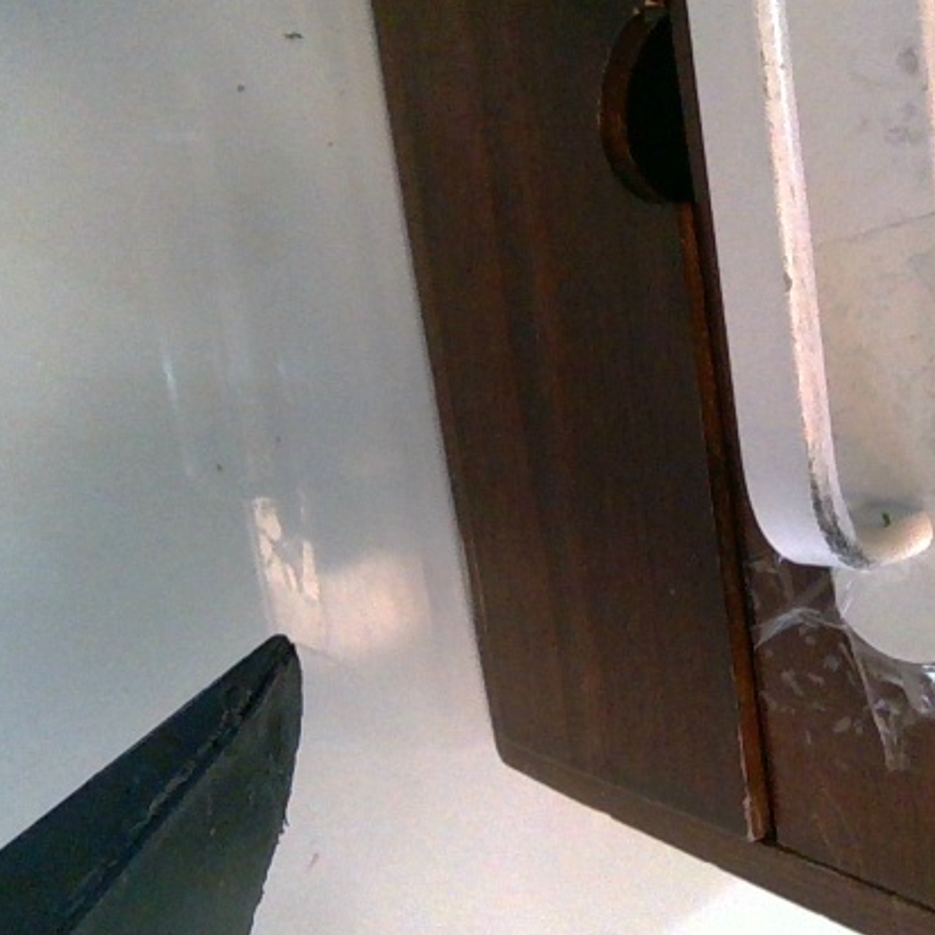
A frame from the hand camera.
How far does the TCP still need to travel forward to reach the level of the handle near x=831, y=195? 6.8 centimetres
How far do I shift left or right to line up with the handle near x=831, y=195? 2.9 centimetres right
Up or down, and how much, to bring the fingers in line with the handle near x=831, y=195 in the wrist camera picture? 3.6 centimetres up
